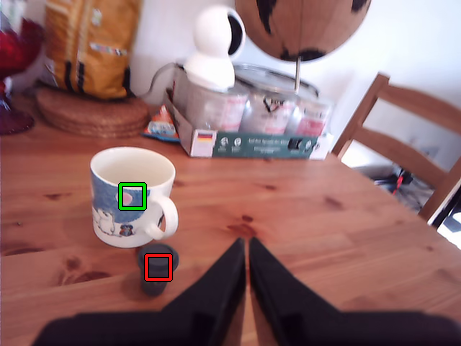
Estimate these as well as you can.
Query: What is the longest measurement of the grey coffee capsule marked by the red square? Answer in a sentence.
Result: The maximum extent of the grey coffee capsule marked by the red square is roughly 0.047 m.
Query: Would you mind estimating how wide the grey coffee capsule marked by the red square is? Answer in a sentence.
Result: The span of the grey coffee capsule marked by the red square from edge to edge is 0.031 m.
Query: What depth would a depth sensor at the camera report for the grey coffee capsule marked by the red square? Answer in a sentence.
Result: The camera sees the grey coffee capsule marked by the red square at a depth of 0.281 m.
